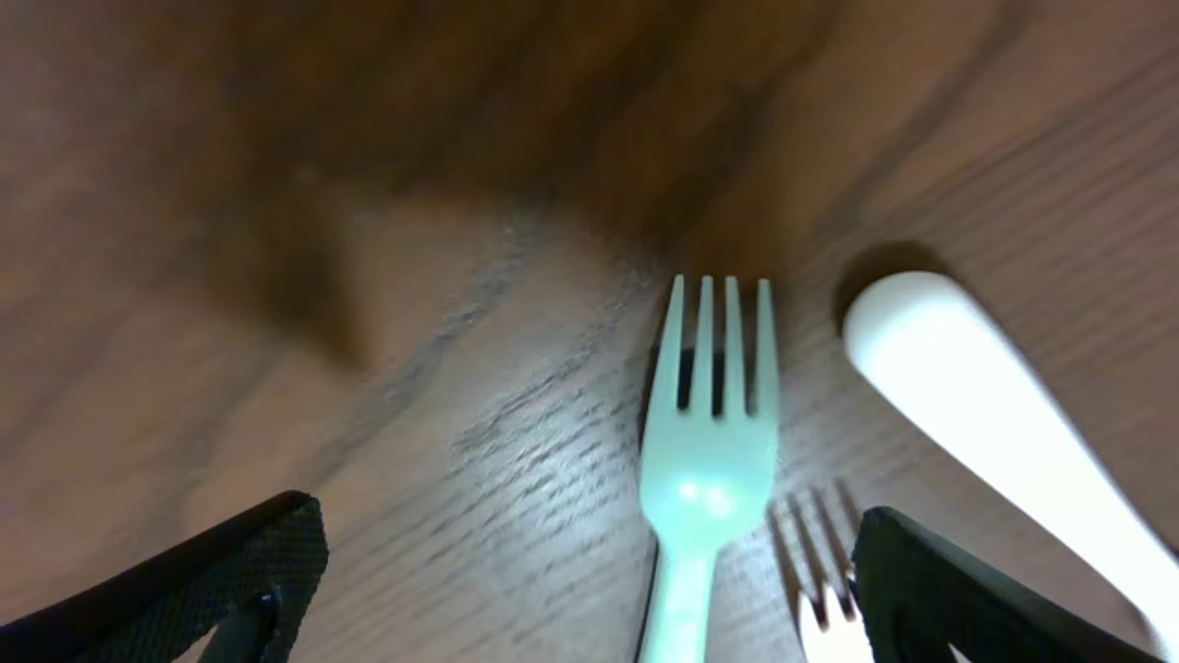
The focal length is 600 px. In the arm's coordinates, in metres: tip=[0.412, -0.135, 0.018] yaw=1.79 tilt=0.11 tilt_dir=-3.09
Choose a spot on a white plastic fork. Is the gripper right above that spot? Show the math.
White plastic fork: pixel (710, 452)
Where the gripper would land: (581, 455)
Error right in the image ≈ 0.022 m
Error up in the image ≈ 0.008 m
Image right, in the arm's axes = (cos(yaw), sin(yaw)) = (cos(1.79), sin(1.79)) = (-0.217, 0.976)
Image up, in the arm's axes = (-sin(yaw), cos(yaw)) = (-0.976, -0.217)
Move = error right × image right + error up × image up = 0.022 × (-0.217, 0.976) + 0.008 × (-0.976, -0.217) = (-0.013, 0.020) m
New position = tip + move = (0.412, -0.135) + (-0.013, 0.020) = (0.399, -0.115) m
Distance to move = √((-0.013)² + 0.020²) = 0.024 m
Lined up (within 0.02 m)? 0.024 ≥ 0.02, so no
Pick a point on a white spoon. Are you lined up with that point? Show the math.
White spoon: pixel (931, 350)
Where the gripper would land: (581, 455)
Error right in the image ≈ 0.063 m
Error up in the image ≈ 0.026 m
Image right, in the arm's axes = (cos(yaw), sin(yaw)) = (cos(1.79), sin(1.79)) = (-0.217, 0.976)
Image up, in the arm's axes = (-sin(yaw), cos(yaw)) = (-0.976, -0.217)
Move = error right × image right + error up × image up = 0.063 × (-0.217, 0.976) + 0.026 × (-0.976, -0.217) = (-0.039, 0.056) m
New position = tip + move = (0.412, -0.135) + (-0.039, 0.056) = (0.373, -0.079) m
Distance to move = √((-0.039)² + 0.056²) = 0.068 m
Lined up (within 0.02 m)? 0.068 ≥ 0.02, so no
